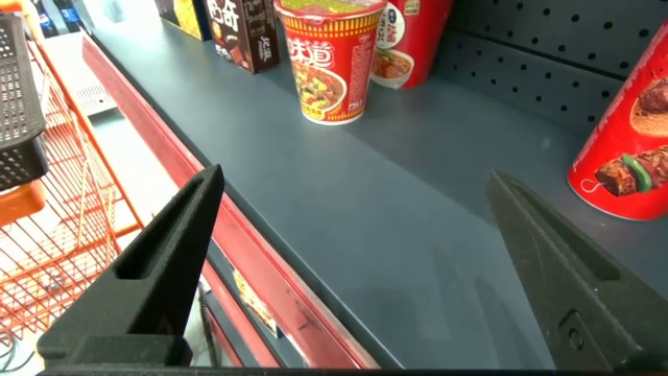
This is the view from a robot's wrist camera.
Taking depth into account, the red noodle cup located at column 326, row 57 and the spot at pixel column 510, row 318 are 21 cm apart.
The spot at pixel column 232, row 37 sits 37 cm from the camera.
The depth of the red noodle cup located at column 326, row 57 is 25 cm.
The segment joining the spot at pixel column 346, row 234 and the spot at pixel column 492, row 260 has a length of 9 cm.
